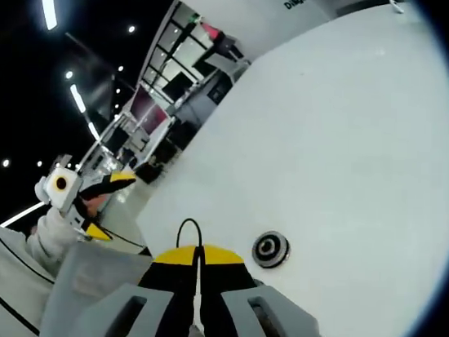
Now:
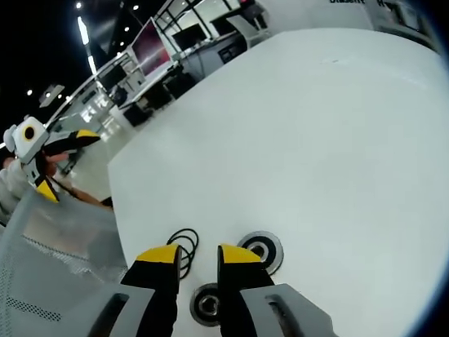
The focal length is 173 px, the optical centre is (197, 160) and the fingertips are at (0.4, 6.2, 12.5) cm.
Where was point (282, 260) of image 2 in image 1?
[287, 251]
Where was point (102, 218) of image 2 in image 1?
[144, 263]
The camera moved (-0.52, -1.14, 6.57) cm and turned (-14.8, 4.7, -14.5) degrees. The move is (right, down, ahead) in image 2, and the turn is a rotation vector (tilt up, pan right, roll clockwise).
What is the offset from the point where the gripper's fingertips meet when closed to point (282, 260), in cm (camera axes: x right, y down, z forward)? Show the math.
Same point in image 1: (287, 251)
Lens distortion: noticeable, but triangulation still works here
With the camera's turn undone = (287, 251) rotated by (14.8, -4.7, 14.5) degrees = (245, 213)
Disparity in y = 213 - 260 = -47 px
Pixels from centre = 213 - 160 = 53 px
Depth = (focal length · move down - pixels from centre · move ahead) / disparity = (173 · (-1.14) - 53 · 6.57) / (-47) = (-197.22 - 348.21) / (-47) = -545.43 / (-47) = 11.6 cm
Right of the camera ≈ 7.2 cm
Down from the camera ≈ 8.5 cm
From the fingertips = (right, down, depth) - fingertips = (7.2, 8.5, 11.6) - (0.4, 6.2, 12.5) = (6.8, 2.3, -0.9) cm
Between the fingers? no
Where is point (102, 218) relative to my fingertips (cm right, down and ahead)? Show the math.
Same point in image 1: (144, 263)
Lens distortion: too large to triangulate
Depth ≈ 29.6 cm
Right of the camera ≈ -19.1 cm
Down from the camera ≈ 11.7 cm
From the fingertips = (right, down, depth) - fingertips = (-19.1, 11.7, 29.6) - (0.4, 6.2, 12.5) = (-19.5, 5.5, 17.1) cm
Between the fingers? no
